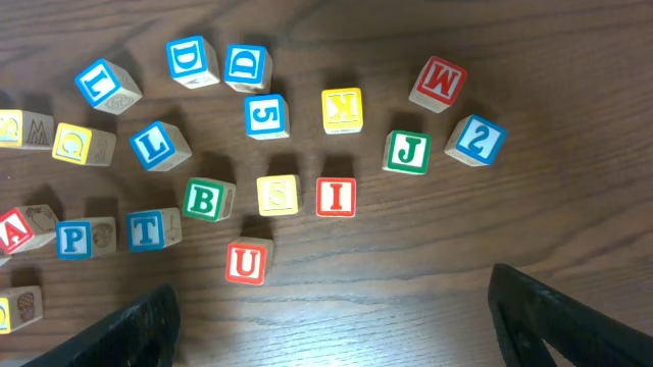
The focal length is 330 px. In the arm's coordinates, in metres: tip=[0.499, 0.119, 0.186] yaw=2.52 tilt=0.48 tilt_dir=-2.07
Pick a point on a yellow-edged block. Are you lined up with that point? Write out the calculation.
Yellow-edged block: pixel (341, 100)
Where the gripper would land: (337, 234)
Offset right in the image ≈ 0.002 m
Offset up in the image ≈ 0.105 m
Image right, in the arm's axes = (cos(yaw), sin(yaw)) = (cos(2.52), sin(2.52)) = (-0.813, 0.582)
Image up, in the arm's axes = (-sin(yaw), cos(yaw)) = (-0.582, -0.813)
Move = offset right · image right + offset up · image up = 0.002 · (-0.813, 0.582) + 0.105 · (-0.582, -0.813) = (-0.063, -0.084) m
Target = tip + move = (0.499, 0.119) + (-0.063, -0.084) = (0.436, 0.035) m
Distance to move = √((-0.063)² + (-0.084)²) = 0.105 m
Lined up (within 0.02 m)? 0.105 ≥ 0.02, so no
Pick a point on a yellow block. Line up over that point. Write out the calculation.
Yellow block: pixel (278, 187)
Where the gripper would land: (337, 234)
Offset right in the image ≈ -0.046 m
Offset up in the image ≈ 0.038 m
Image right, in the arm's axes = (cos(yaw), sin(yaw)) = (cos(2.52), sin(2.52)) = (-0.813, 0.582)
Image up, in the arm's axes = (-sin(yaw), cos(yaw)) = (-0.582, -0.813)
Move = offset right · image right + offset up · image up = -0.046 · (-0.813, 0.582) + 0.038 · (-0.582, -0.813) = (0.015, -0.058) m
Target = tip + move = (0.499, 0.119) + (0.015, -0.058) = (0.514, 0.061) m
Distance to move = √(0.015² + (-0.058)²) = 0.060 m
Lined up already (within 0.02 m)? 0.060 ≥ 0.02, so no
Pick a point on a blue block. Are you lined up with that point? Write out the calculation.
Blue block: pixel (73, 229)
Where the gripper would land: (337, 234)
Offset right in the image ≈ -0.214 m
Offset up in the image ≈ 0.003 m
Image right, in the arm's axes = (cos(yaw), sin(yaw)) = (cos(2.52), sin(2.52)) = (-0.813, 0.582)
Image up, in the arm's axes = (-sin(yaw), cos(yaw)) = (-0.582, -0.813)
Move = offset right · image right + offset up · image up = -0.214 · (-0.813, 0.582) + 0.003 · (-0.582, -0.813) = (0.172, -0.127) m
Target = tip + move = (0.499, 0.119) + (0.172, -0.127) = (0.671, -0.008) m
Distance to move = √(0.172² + (-0.127)²) = 0.214 m
Lined up (within 0.02 m)? 0.214 ≥ 0.02, so no
